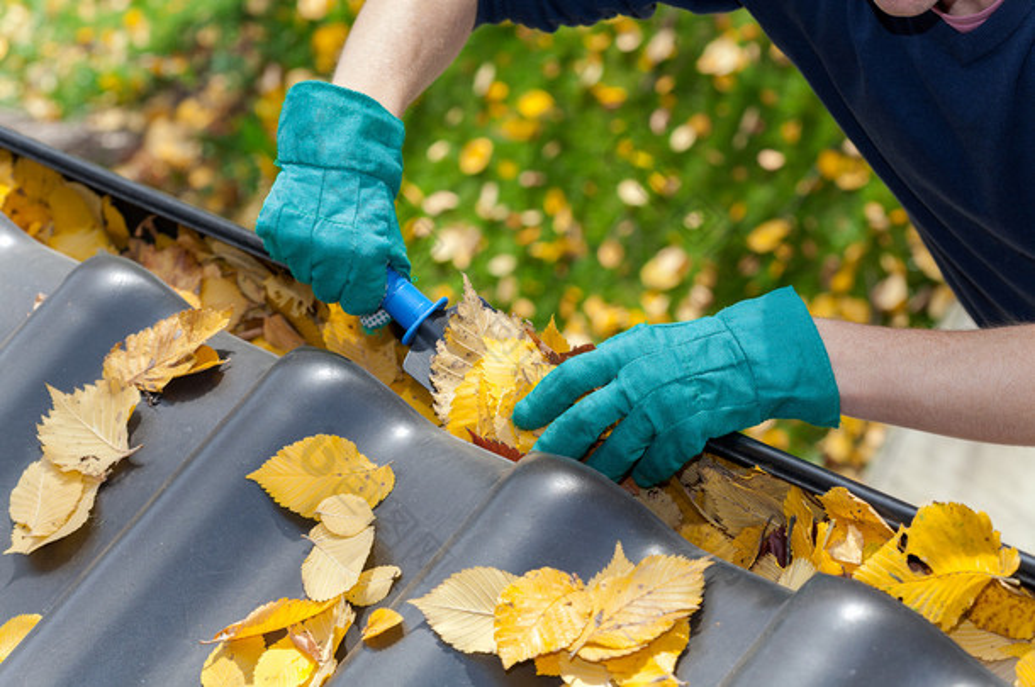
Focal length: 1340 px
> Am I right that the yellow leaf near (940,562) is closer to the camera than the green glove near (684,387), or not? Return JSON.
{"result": true}
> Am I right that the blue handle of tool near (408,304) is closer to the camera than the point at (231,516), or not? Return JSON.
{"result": false}
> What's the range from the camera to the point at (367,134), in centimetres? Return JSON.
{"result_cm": 108.3}
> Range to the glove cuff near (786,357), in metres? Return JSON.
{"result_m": 0.975}
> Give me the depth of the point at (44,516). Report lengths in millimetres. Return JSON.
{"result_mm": 910}
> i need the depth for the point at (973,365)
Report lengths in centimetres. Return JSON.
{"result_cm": 97.4}
